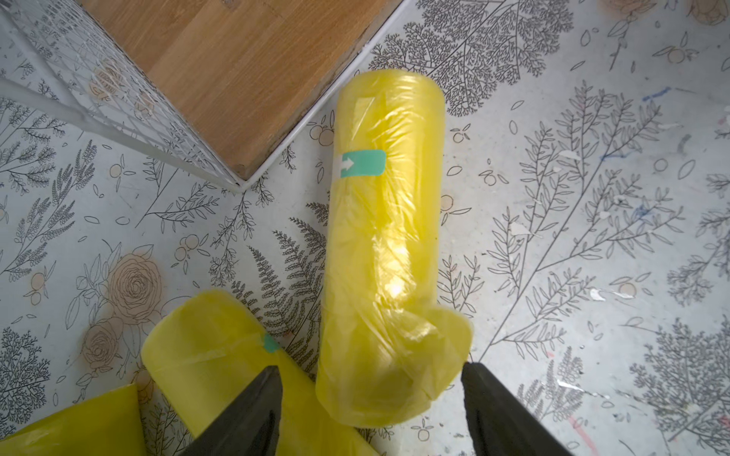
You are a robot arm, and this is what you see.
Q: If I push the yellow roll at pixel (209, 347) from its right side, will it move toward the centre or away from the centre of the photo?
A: away from the centre
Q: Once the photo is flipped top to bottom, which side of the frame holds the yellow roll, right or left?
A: left
